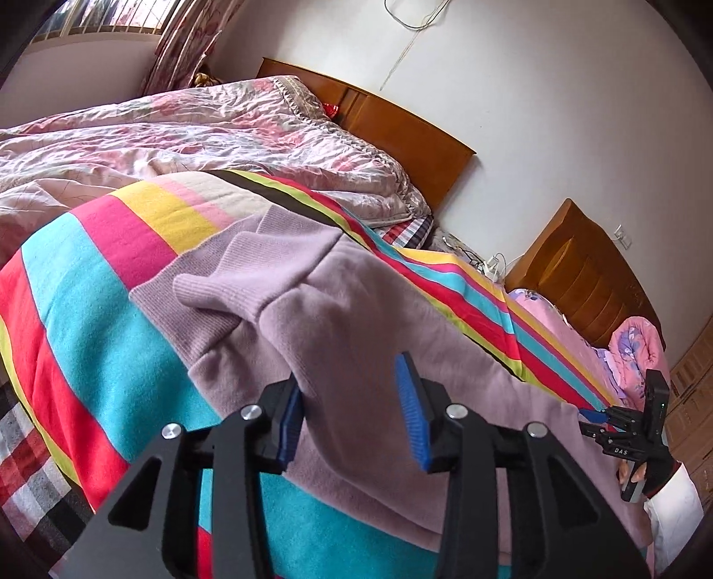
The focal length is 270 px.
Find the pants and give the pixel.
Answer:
[357,321]

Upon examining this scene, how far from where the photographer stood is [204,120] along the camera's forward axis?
2.827 ft

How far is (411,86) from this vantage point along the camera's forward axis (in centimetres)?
119.2

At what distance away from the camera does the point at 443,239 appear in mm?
1317

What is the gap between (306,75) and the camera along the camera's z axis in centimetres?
125.1

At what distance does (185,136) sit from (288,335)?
94.7 centimetres

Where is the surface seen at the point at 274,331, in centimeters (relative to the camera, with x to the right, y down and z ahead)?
(-3.2, 1.5, 10.7)

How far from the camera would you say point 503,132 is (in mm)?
1155

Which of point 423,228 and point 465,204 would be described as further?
point 465,204

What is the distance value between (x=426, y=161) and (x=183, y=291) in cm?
149.1

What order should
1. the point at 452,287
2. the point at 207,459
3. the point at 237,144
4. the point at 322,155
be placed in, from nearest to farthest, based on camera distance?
the point at 207,459
the point at 452,287
the point at 237,144
the point at 322,155

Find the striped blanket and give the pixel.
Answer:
(89, 285)

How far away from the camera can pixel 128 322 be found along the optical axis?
10.5 centimetres

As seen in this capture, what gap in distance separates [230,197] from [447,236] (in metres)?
1.376

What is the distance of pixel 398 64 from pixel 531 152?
88.8 centimetres

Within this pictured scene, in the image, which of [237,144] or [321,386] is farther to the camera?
[237,144]

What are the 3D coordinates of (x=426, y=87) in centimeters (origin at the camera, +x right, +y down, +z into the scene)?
(38.8, -112.8, 117.1)

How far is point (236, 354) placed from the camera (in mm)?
119

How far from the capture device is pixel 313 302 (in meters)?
0.122
